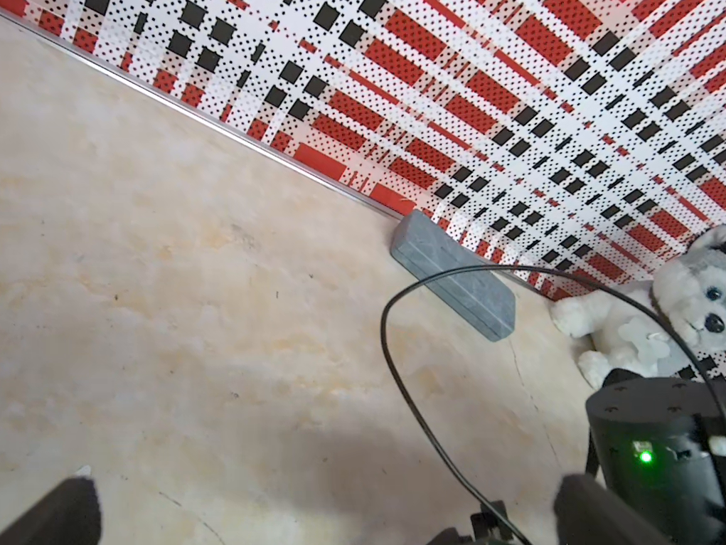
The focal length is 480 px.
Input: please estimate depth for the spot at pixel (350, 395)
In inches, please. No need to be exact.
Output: 16 in
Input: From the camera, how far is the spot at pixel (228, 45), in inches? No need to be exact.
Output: 18 in
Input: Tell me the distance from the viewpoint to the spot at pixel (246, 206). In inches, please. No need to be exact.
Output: 17 in
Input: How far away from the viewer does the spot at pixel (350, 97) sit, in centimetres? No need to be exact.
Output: 53 cm
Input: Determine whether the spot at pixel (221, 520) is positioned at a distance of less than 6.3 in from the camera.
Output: nope
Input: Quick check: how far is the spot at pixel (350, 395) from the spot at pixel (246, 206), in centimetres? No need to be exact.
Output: 18 cm
